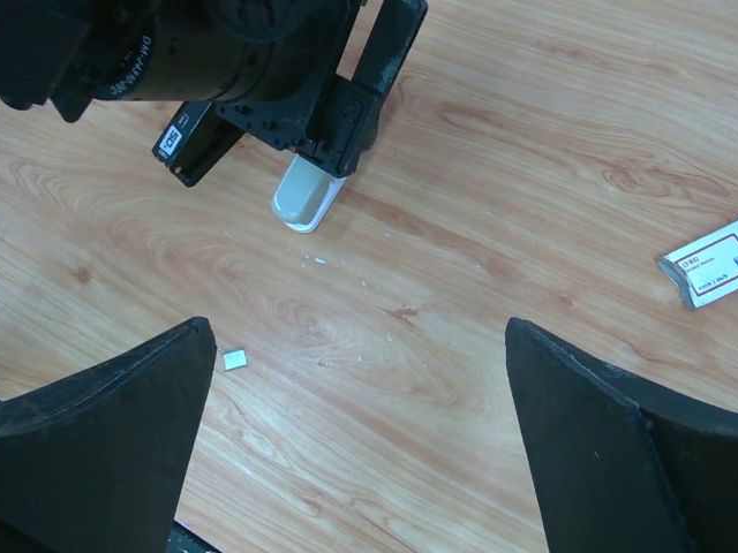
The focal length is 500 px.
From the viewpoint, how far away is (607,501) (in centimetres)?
8.9

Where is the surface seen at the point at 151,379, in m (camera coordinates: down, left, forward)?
(0.022, 0.047, 0.105)

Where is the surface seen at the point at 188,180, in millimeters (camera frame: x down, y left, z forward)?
(-78, 146, 395)

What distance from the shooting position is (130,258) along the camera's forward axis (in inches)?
15.48

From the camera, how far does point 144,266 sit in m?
0.39

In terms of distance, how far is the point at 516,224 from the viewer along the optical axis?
0.36m

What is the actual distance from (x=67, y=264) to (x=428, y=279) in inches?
11.59

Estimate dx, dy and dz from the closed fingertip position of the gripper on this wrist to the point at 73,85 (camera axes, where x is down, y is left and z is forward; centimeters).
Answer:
(-8.2, 9.2, 1.5)

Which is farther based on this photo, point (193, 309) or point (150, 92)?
point (193, 309)

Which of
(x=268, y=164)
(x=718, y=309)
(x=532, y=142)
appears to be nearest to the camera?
(x=718, y=309)

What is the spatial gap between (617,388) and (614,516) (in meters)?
0.02

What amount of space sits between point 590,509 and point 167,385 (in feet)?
0.31

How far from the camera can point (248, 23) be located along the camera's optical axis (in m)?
0.19

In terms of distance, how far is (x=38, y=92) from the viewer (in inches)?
5.81

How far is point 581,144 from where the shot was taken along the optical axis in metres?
0.36

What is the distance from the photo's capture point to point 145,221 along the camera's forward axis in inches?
15.70

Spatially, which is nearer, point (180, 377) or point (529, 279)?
point (180, 377)

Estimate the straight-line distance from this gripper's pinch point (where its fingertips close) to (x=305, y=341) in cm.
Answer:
21.6

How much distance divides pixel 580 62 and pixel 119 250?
0.39 metres

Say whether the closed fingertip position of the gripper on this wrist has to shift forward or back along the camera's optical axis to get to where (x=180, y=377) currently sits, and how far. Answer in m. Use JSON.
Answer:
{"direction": "back", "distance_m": 0.027}

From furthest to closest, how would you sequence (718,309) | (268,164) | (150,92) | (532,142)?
(268,164)
(532,142)
(718,309)
(150,92)

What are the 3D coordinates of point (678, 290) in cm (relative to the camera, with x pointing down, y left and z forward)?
(1.0, -20.7, 33.3)

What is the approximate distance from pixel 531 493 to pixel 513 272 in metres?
0.15

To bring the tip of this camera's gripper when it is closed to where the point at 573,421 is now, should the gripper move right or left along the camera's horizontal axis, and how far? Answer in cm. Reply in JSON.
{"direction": "right", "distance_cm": 5.1}

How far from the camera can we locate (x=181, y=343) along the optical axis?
12.3cm

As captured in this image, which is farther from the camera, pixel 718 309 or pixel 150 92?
pixel 718 309

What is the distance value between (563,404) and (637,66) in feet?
1.18
